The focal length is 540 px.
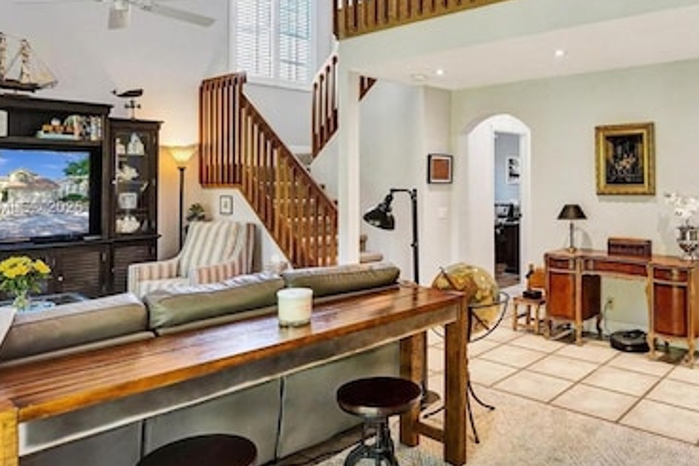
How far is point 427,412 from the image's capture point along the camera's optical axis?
3573 mm

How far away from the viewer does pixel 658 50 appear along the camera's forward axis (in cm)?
381

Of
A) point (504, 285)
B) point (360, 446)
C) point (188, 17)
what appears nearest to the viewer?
point (360, 446)

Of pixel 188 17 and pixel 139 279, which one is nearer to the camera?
pixel 188 17

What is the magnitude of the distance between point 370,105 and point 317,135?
717 mm

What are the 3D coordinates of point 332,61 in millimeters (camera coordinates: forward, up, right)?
(6310, 1981, -151)

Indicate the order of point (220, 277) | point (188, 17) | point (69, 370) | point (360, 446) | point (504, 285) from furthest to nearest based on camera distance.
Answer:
point (504, 285), point (220, 277), point (188, 17), point (360, 446), point (69, 370)

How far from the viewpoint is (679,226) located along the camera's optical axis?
424 centimetres

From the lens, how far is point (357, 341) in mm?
2277

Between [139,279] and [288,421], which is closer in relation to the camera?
[288,421]

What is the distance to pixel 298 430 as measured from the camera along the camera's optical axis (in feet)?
9.37

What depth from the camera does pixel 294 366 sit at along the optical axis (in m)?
2.10

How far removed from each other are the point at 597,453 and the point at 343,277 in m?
1.65

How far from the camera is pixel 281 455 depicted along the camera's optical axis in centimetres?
281

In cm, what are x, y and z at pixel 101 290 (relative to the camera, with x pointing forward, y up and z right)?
(625, -58, -249)

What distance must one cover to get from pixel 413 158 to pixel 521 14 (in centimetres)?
255

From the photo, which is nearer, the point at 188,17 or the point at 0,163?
the point at 188,17

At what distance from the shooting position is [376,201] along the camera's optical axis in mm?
6374

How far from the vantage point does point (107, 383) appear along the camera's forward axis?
1696 millimetres

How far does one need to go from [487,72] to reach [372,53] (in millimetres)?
1128

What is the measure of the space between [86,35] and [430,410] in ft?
18.1

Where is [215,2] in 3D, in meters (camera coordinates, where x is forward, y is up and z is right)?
(7.36, 3.00, -1.67)

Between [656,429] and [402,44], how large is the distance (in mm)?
3299
